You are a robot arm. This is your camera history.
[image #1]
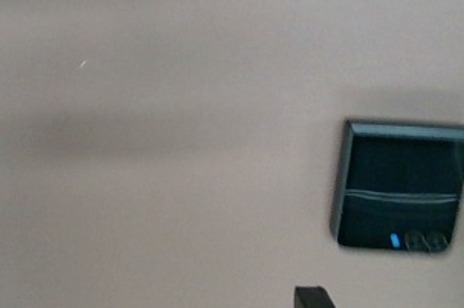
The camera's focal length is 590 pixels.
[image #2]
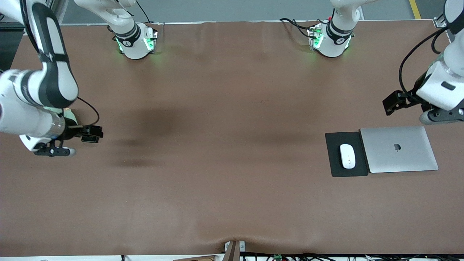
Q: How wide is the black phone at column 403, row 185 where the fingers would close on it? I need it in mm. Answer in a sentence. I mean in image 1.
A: From the image, the width of the black phone at column 403, row 185 is estimated at 75 mm.
